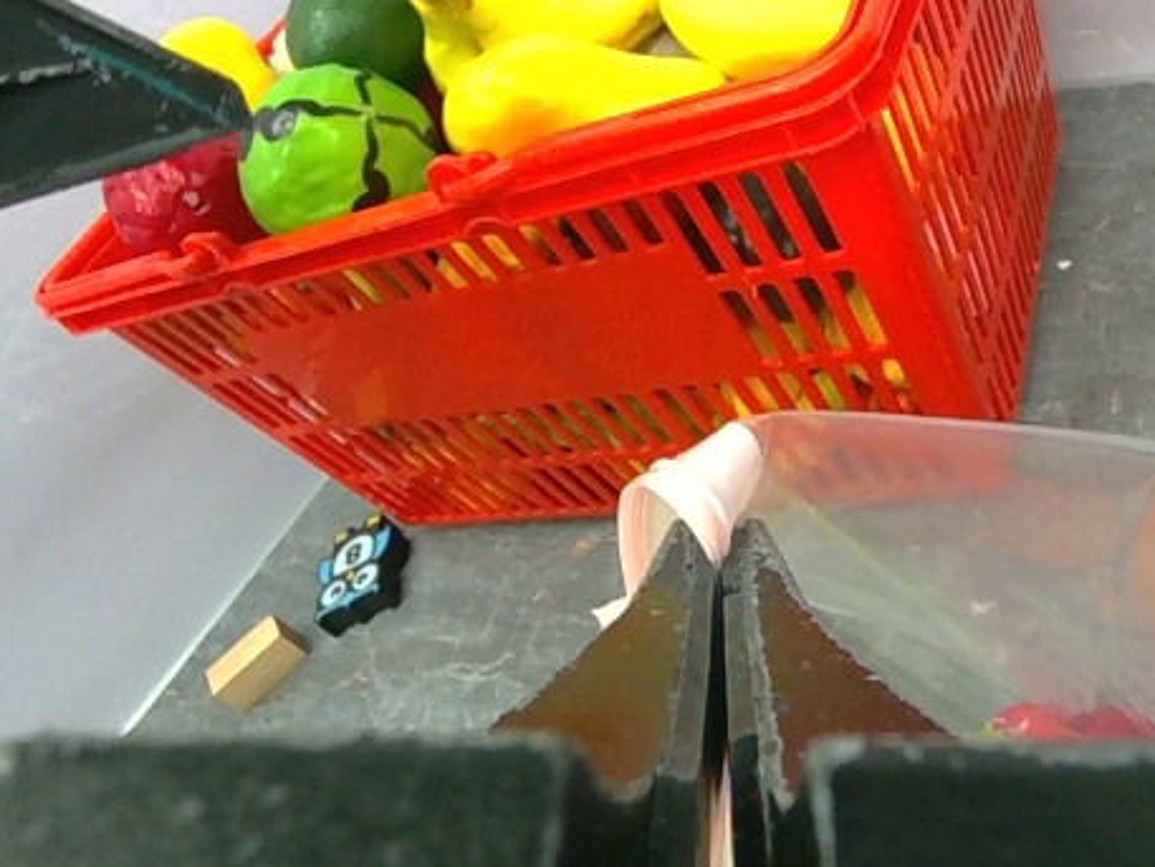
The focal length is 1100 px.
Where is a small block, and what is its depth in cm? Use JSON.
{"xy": [251, 668], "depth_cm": 62.6}
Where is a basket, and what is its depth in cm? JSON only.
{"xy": [749, 251], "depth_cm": 38.2}
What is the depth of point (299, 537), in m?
0.729
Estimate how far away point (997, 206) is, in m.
0.470
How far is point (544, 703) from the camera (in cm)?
8.5
